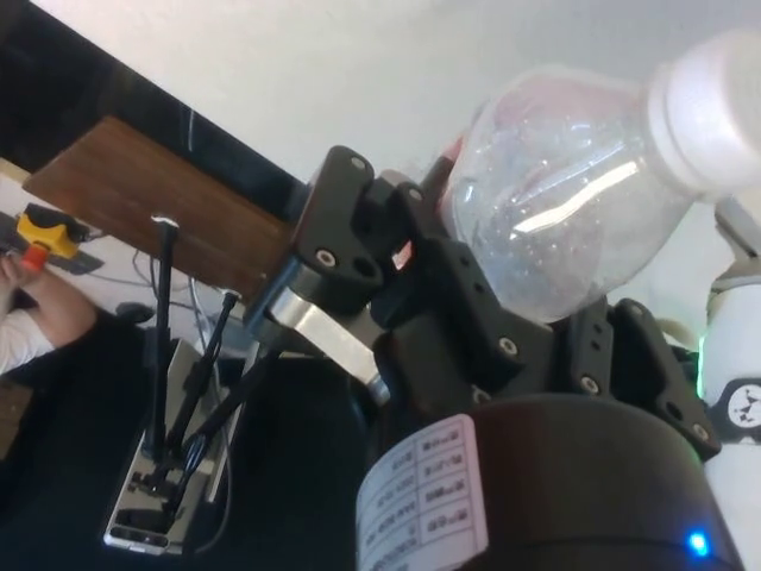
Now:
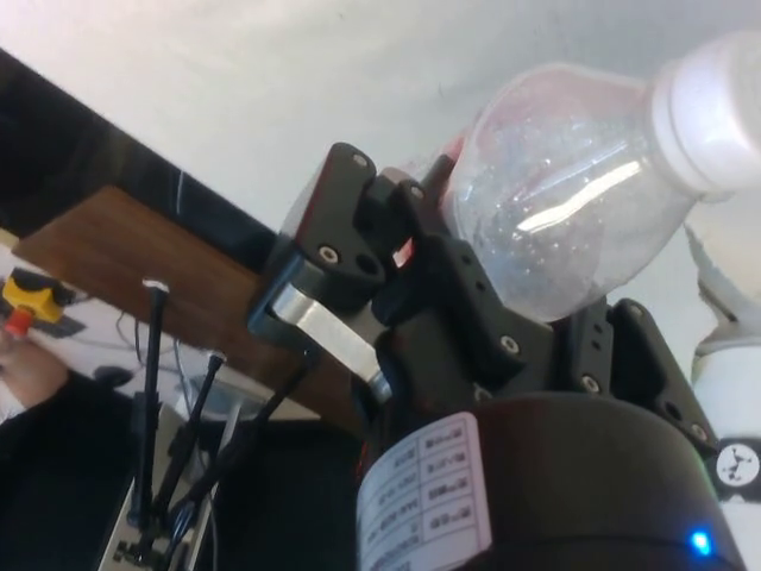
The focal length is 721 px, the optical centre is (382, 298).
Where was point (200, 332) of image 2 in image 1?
[214, 268]
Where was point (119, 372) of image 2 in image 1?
[141, 309]
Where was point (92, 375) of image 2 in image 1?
[114, 311]
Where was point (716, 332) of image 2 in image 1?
[733, 268]
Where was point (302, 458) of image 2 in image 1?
[320, 395]
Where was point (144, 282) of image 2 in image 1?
[153, 218]
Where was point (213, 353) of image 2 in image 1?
[228, 291]
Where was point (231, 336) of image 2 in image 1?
[243, 273]
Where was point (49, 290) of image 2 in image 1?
[63, 227]
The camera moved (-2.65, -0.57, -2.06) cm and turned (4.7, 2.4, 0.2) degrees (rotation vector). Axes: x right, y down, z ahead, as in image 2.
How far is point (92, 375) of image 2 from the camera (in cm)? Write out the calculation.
Match in image 1: (114, 311)
Lens distortion: small
Corrected for the turn = (114, 311) rotated by (-4.7, -2.4, -0.2) degrees = (78, 372)
Disparity in x = 78 - 92 = -14 px
Pixels from centre = 78 - 382 = -304 px
Depth = (focal length · move right - pixels from centre · move ahead) / disparity = (721 · (-2.65) - (-304) · (-2.06)) / (-14) = (-1910.65 - 626.24) / (-14) = -2536.89 / (-14) = 181.2 cm
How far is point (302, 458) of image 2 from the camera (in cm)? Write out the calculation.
Match in image 1: (320, 395)
Lens distortion: small
Corrected for the turn = (320, 395) rotated by (-4.7, -2.4, -0.2) degrees = (289, 457)
Disparity in x = 289 - 302 = -13 px
Pixels from centre = 289 - 382 = -93 px
Depth = (focal length · move right - pixels from centre · move ahead) / disparity = (721 · (-2.65) - (-93) · (-2.06)) / (-13) = (-1910.65 - 191.58) / (-13) = -2102.23 / (-13) = 161.7 cm
